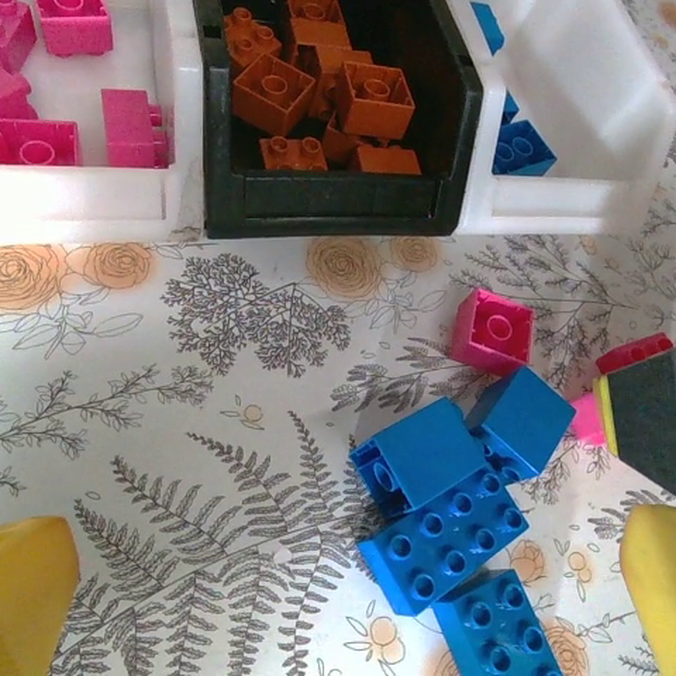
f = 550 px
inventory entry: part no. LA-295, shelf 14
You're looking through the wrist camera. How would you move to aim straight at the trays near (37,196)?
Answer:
left by 11.1 centimeters, then up by 3.2 centimeters
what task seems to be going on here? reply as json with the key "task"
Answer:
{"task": "sorting toy building blocks into bins by colour"}
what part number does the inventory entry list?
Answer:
LA-295
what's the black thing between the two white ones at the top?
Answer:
it's an open plastic bin.
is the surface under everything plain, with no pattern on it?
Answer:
no, it's printed with flowers, ferns and leafy sprigs.
